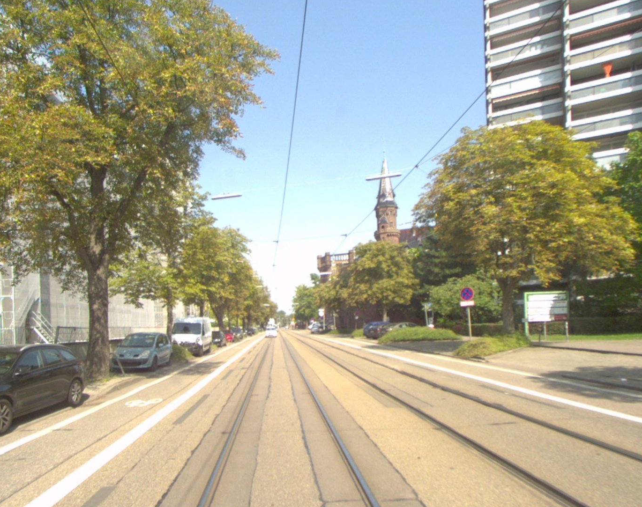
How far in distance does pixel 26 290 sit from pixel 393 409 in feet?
89.3

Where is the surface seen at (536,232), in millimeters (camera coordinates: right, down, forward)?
(8399, -632, 18404)

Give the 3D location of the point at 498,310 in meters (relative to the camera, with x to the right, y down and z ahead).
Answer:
(14.27, 4.91, 36.34)

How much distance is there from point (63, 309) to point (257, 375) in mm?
25701

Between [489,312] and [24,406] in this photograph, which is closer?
[24,406]

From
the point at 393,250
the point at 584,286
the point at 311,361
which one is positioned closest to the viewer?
the point at 311,361

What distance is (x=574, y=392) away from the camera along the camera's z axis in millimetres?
9885

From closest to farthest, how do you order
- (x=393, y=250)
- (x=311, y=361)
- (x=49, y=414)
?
(x=49, y=414) → (x=311, y=361) → (x=393, y=250)

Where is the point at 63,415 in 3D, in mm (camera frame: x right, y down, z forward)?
(-5693, 3504, 8358)

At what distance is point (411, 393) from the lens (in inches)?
375

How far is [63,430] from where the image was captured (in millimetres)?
6916

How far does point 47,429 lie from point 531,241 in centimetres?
1802

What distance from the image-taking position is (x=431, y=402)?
8567 millimetres

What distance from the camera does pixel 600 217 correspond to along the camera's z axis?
20.1 metres

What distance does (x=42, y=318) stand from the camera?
28.6m

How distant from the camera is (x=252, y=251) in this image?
44.5 metres

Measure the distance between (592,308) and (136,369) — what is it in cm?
3017

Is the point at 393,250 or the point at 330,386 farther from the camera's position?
the point at 393,250

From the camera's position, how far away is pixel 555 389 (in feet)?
33.5

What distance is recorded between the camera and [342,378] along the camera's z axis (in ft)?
41.2

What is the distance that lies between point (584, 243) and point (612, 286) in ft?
42.1

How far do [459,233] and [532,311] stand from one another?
973 centimetres
